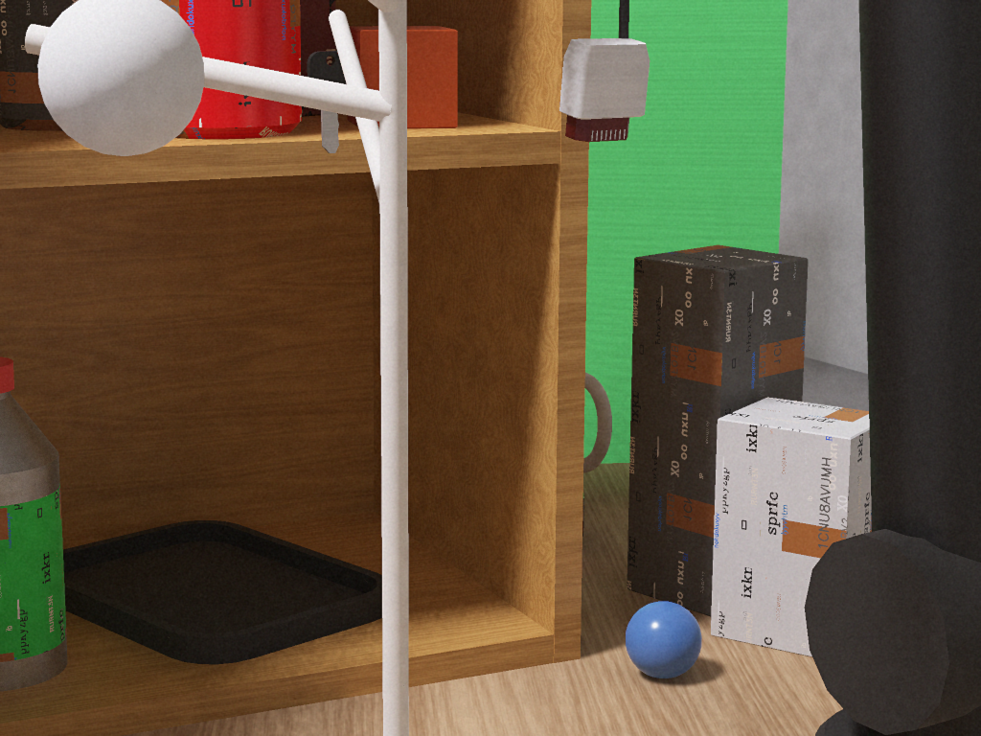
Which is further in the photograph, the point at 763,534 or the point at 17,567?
the point at 763,534

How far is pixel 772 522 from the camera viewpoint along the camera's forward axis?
1.039 metres

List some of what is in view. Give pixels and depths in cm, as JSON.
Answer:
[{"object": "ball", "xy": [121, 75], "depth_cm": 48.7}, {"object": "plug", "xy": [604, 87], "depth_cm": 67.2}]

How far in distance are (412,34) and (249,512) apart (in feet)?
1.214

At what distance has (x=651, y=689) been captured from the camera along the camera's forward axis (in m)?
0.994

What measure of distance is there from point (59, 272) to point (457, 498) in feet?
0.874

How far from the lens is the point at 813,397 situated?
16.620ft

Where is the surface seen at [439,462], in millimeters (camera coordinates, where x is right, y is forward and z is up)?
(-30, 1146, -56)

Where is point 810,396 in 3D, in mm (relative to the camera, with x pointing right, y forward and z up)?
(838, 5077, -74)

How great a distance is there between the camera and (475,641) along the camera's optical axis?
1016mm

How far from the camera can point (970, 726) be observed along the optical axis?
2.656 ft

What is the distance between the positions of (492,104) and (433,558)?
0.922ft

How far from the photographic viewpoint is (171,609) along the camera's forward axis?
105.2 cm

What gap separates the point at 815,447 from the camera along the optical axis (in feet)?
3.338

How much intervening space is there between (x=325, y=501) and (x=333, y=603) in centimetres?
20.7

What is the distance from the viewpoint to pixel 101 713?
36.43 inches

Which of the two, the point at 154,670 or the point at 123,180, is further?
the point at 154,670

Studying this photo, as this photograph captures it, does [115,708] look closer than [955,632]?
No
